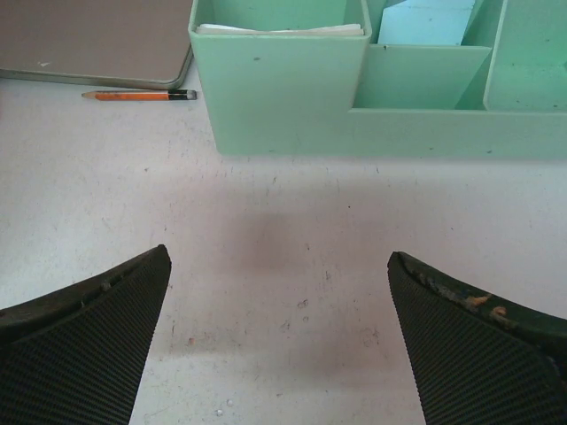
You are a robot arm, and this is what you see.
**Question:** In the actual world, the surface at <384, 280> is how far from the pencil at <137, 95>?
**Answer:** 21.6cm

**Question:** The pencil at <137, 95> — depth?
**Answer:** 25.8cm

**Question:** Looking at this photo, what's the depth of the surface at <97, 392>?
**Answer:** 9.4cm

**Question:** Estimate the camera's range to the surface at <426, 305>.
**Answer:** 11.2cm

